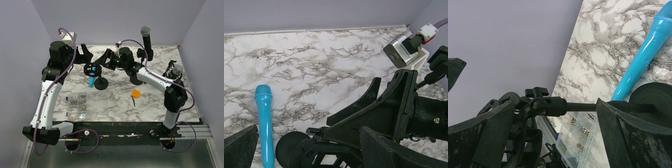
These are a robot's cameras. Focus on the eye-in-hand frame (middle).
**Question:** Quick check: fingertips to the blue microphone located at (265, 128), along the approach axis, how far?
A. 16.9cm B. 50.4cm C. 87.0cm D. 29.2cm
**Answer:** A. 16.9cm

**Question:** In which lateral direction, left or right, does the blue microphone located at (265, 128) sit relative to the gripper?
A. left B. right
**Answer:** A. left

